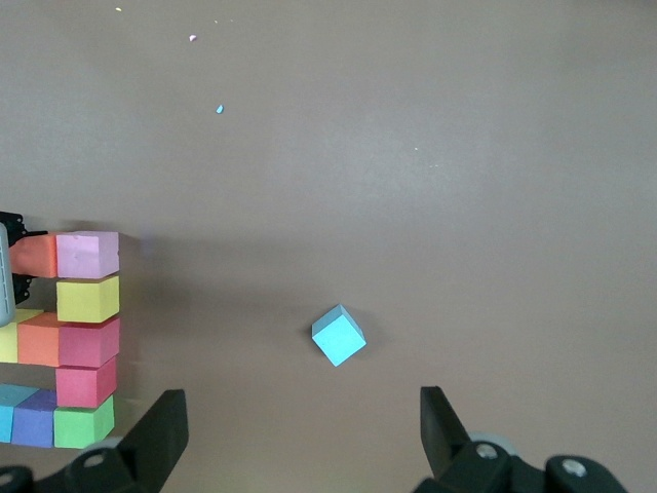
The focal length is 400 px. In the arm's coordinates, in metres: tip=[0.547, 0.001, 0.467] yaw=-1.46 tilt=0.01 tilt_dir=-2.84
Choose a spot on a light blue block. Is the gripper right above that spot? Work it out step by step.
Light blue block: at (339, 336)
Spot straight below the gripper: (320, 249)
Gap right in the picture ≈ 0.027 m
Gap up in the picture ≈ -0.123 m
Picture right, in the arm's axes = (cos(yaw), sin(yaw)) = (cos(-1.46), sin(-1.46)) = (0.111, -0.994)
Picture up, in the arm's axes = (-sin(yaw), cos(yaw)) = (0.994, 0.111)
Move = gap right * picture right + gap up * picture up = 0.027 * (0.111, -0.994) + (-0.123) * (0.994, 0.111) = (-0.119, -0.040) m
New position = tip + move = (0.547, 0.001) + (-0.119, -0.040) = (0.428, -0.039) m
Length of the move = sqrt((-0.119)^2 + (-0.040)^2) = 0.126 m
Lined up (within 0.02 m)? 0.126 >= 0.02, so no
